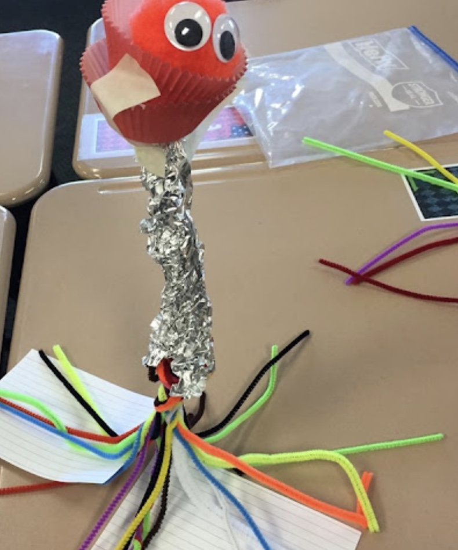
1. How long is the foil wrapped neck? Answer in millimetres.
139 millimeters
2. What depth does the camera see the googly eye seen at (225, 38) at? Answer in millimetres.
506 millimeters
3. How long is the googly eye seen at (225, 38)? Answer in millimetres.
23 millimeters
